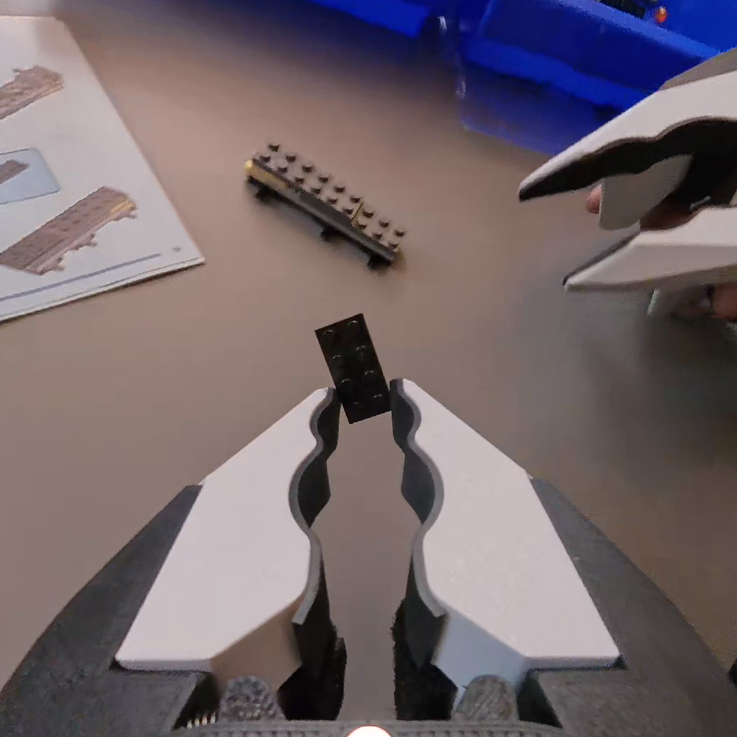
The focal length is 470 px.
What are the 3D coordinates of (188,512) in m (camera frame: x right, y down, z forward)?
(-0.033, 0.027, 0.084)

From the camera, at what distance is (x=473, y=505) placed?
0.282 ft

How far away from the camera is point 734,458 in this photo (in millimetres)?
257

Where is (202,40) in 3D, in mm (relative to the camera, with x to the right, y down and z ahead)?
(-79, -152, 255)

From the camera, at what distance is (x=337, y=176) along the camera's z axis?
0.812 ft

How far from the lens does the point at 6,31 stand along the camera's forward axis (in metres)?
0.219

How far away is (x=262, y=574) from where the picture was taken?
7.1cm

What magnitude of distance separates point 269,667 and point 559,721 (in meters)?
0.039

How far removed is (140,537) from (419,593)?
0.049m

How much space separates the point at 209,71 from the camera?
24.8 centimetres

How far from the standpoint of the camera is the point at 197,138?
22.9 cm

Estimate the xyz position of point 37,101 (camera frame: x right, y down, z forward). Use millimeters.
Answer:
(-133, -103, 209)

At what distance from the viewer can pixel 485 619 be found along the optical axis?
6.3 cm

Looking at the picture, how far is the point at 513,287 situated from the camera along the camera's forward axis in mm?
256
